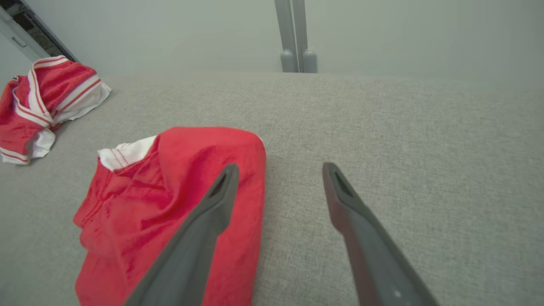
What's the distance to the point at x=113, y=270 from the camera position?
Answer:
156 mm
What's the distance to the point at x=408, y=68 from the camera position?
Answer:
553 mm
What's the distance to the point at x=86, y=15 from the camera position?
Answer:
732 mm
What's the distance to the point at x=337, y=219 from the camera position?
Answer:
85 mm
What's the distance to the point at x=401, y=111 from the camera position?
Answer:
237 mm
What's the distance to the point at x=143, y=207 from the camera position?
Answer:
162 mm
